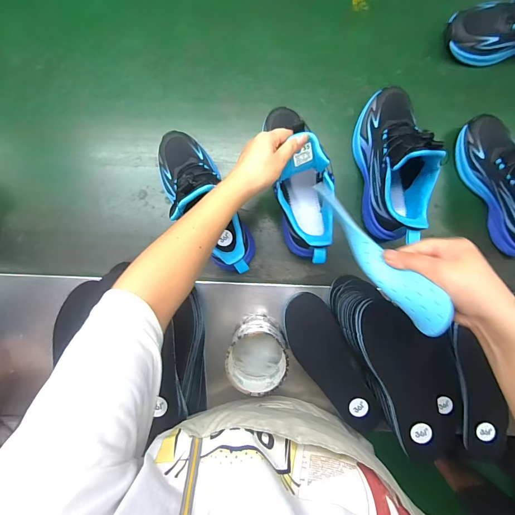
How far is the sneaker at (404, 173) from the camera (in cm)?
47.0
